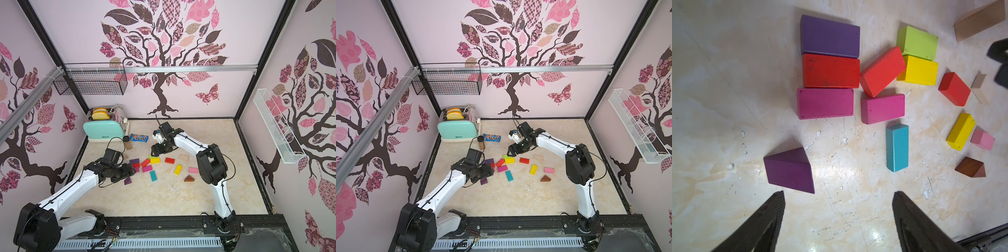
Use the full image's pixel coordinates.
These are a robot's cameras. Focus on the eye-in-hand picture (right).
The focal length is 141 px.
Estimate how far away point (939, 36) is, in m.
0.217
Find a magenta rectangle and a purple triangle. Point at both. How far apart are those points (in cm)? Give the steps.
Magenta rectangle: pixel (825, 104), depth ≈ 14.8 cm
Purple triangle: pixel (789, 169), depth ≈ 13.3 cm
Gap in the image plane ≈ 6.9 cm
Depth gap = 14.8 − 13.3 = 1.5 cm
Total distance = √(gap in the image plane² + depth gap²) = √(6.9² + 1.5²) = 7.1 cm
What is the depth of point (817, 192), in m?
0.177
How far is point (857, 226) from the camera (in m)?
0.214
